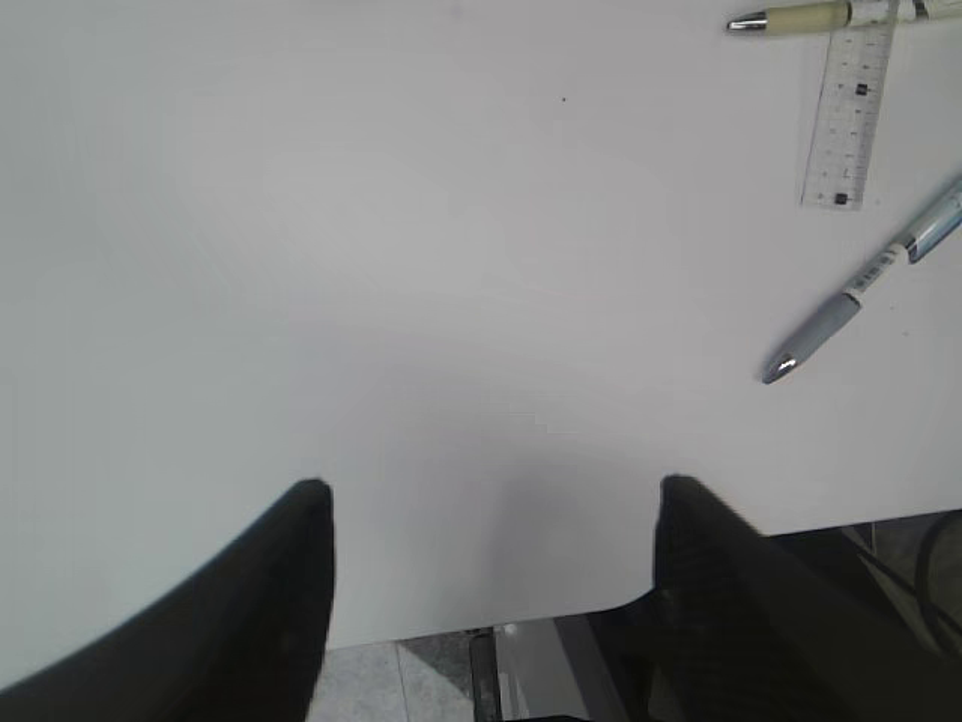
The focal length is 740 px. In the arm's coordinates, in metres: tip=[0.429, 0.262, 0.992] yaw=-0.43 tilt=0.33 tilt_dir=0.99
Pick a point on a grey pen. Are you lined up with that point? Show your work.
Grey pen: pixel (929, 229)
Where the gripper would land: (463, 386)
Error right in the image ≈ 0.218 m
Error up in the image ≈ 0.076 m
Image right, in the arm's axes = (cos(yaw), sin(yaw)) = (cos(-0.43), sin(-0.43)) = (0.909, -0.417)
Image up, in the arm's axes = (-sin(yaw), cos(yaw)) = (0.417, 0.909)
Move = error right * image right + error up * image up = 0.218 * (0.909, -0.417) + 0.076 * (0.417, 0.909) = (0.230, -0.022) m
Goal = tip + move = (0.429, 0.262) + (0.230, -0.022) = (0.659, 0.240) m
Distance to move = sqrt(0.230^2 + (-0.022)^2) = 0.231 m
Lined up (within 0.02 m)? 0.231 >= 0.02, so no
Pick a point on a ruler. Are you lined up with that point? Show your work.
Ruler: pixel (857, 63)
Where the gripper would land: (463, 386)
Error right in the image ≈ 0.184 m
Error up in the image ≈ 0.153 m
Image right, in the arm's axes = (cos(yaw), sin(yaw)) = (cos(-0.43), sin(-0.43)) = (0.909, -0.417)
Image up, in the arm's axes = (-sin(yaw), cos(yaw)) = (0.417, 0.909)
Move = error right * image right + error up * image up = 0.184 * (0.909, -0.417) + 0.153 * (0.417, 0.909) = (0.231, 0.062) m
Goal = tip + move = (0.429, 0.262) + (0.231, 0.062) = (0.660, 0.324) m
Distance to move = sqrt(0.231^2 + 0.062^2) = 0.239 m
Lined up (within 0.02 m)? 0.239 >= 0.02, so no
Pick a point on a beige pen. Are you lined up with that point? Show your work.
Beige pen: pixel (767, 26)
Where the gripper would land: (463, 386)
Error right in the image ≈ 0.138 m
Error up in the image ≈ 0.167 m
Image right, in the arm's axes = (cos(yaw), sin(yaw)) = (cos(-0.43), sin(-0.43)) = (0.909, -0.417)
Image up, in the arm's axes = (-sin(yaw), cos(yaw)) = (0.417, 0.909)
Move = error right * image right + error up * image up = 0.138 * (0.909, -0.417) + 0.167 * (0.417, 0.909) = (0.195, 0.094) m
Goal = tip + move = (0.429, 0.262) + (0.195, 0.094) = (0.624, 0.356) m
Distance to move = sqrt(0.195^2 + 0.094^2) = 0.216 m
Lined up (within 0.02 m)? 0.216 >= 0.02, so no
